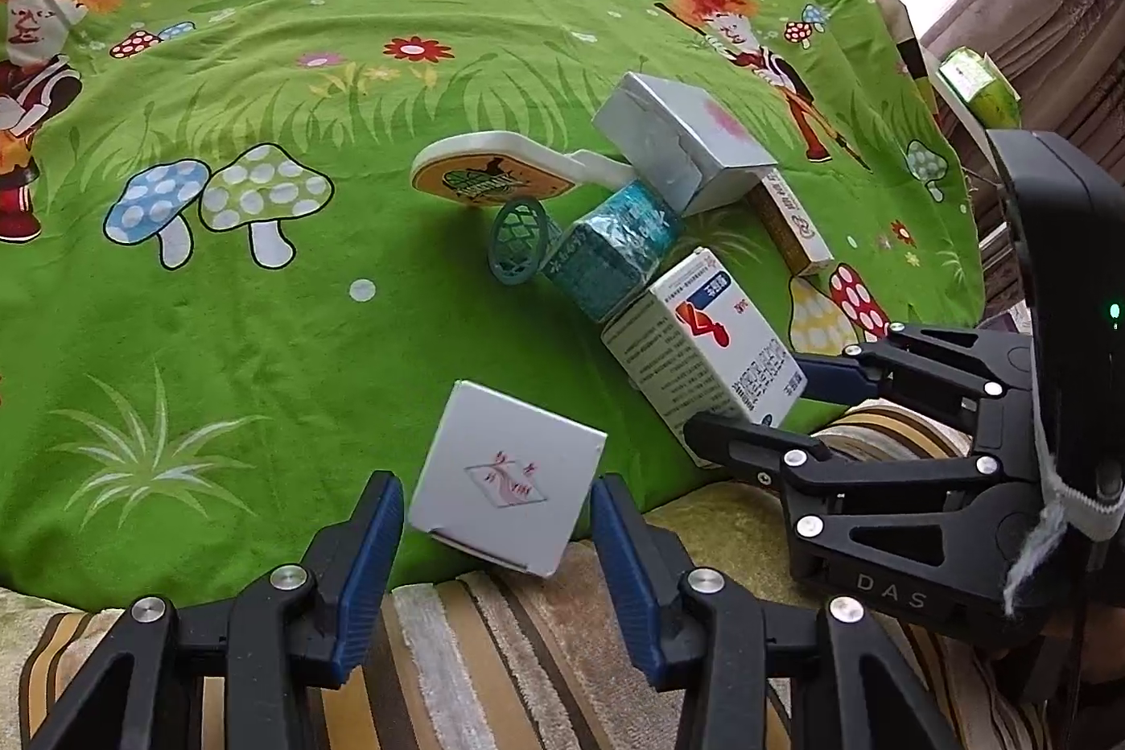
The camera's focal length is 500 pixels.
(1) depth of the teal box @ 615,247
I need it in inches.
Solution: Looks like 6.2in.
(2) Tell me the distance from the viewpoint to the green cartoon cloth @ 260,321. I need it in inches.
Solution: Around 6.5in.
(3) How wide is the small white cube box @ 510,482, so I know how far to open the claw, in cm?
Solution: Close to 3.7cm.
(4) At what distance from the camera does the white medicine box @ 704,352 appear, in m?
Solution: The white medicine box @ 704,352 sits about 0.154m away.
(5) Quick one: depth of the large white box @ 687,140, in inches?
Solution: About 7.4in.
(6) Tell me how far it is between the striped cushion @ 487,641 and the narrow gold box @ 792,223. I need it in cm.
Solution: I get 25.7cm.
